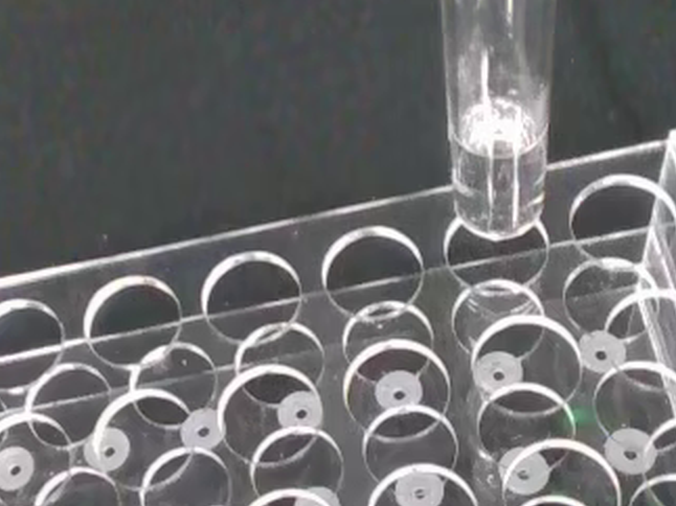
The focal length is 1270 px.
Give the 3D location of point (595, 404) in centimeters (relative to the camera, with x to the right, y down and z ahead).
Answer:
(5.8, 3.5, 29.5)

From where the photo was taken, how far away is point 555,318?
305 millimetres

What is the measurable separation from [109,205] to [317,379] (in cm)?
7.9

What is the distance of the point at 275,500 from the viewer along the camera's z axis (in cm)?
29.4

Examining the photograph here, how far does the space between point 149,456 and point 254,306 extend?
45 mm

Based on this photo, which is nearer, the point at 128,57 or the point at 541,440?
the point at 541,440

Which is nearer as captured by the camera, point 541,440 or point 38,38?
point 541,440

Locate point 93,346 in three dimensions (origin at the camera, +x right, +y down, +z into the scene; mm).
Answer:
(-61, 23, 316)

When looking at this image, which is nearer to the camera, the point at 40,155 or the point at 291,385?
the point at 291,385

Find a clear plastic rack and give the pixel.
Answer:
[206,458]

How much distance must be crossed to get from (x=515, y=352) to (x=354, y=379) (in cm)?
3.8

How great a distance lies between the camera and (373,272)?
1.040 ft

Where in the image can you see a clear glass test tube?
(494, 40)

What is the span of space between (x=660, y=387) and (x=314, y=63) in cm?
12.9

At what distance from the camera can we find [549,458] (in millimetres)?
291

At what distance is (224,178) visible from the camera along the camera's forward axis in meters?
0.340

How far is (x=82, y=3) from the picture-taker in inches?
14.72

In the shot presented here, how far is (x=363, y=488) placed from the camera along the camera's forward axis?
0.293m

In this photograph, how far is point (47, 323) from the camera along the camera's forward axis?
0.320 m
